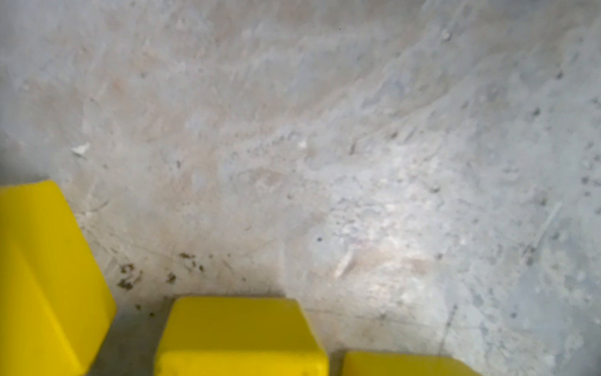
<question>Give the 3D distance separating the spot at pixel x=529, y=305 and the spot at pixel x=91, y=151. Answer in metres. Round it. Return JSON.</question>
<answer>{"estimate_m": 0.11}</answer>
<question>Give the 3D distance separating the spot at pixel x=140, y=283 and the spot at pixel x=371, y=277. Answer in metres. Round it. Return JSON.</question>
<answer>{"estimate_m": 0.05}</answer>
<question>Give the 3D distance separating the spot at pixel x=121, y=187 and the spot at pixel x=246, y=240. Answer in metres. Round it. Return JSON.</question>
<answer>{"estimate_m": 0.03}</answer>
